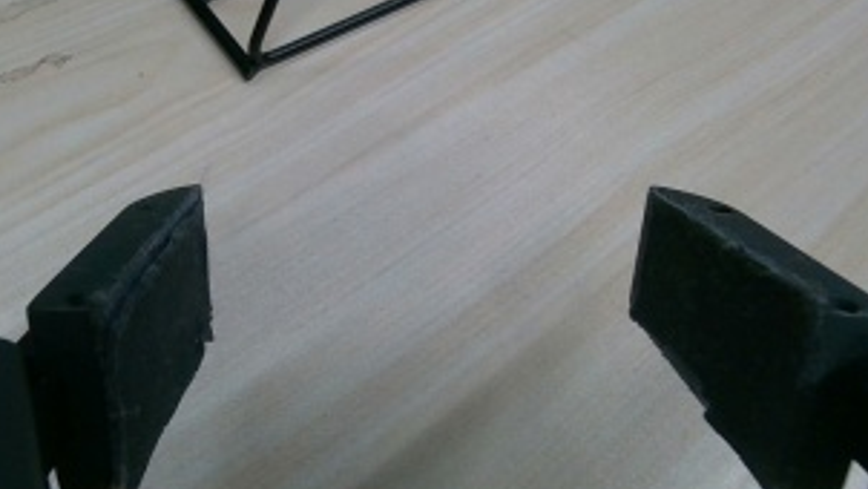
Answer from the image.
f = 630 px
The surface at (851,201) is 0 in above the table.
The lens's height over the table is 5 in.
